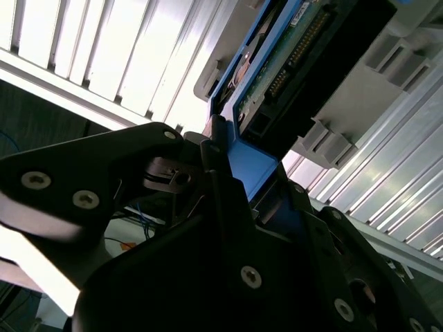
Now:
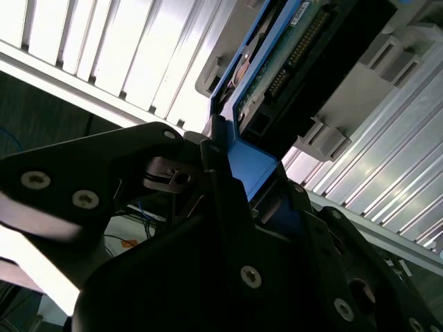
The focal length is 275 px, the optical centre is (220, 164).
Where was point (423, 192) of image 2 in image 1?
[433, 199]
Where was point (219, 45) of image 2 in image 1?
[219, 47]
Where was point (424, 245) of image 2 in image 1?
[431, 253]
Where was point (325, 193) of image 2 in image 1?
[329, 200]
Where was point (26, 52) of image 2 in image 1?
[16, 55]
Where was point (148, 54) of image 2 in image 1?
[144, 56]
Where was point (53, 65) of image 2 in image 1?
[45, 68]
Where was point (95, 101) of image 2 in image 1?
[89, 105]
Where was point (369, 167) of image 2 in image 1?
[376, 173]
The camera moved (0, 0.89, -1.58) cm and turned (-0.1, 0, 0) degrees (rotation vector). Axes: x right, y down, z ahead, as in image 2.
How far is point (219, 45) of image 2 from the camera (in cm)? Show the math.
In image 1: (219, 47)
Lens distortion: small
Without the rotation = (219, 47) rotated by (0.1, 0, 0) degrees = (219, 46)
Disparity in y = 46 - 45 = 1 px, too small to triangulate
Estimated depth ≈ 30.5 cm
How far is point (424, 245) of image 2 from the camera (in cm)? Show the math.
In image 1: (431, 253)
Lens distortion: small
Without the rotation = (431, 253) rotated by (0.1, 0, 0) degrees = (431, 252)
Disparity in x = 431 - 424 = 7 px, too small to triangulate
Estimated depth ≈ 46.4 cm
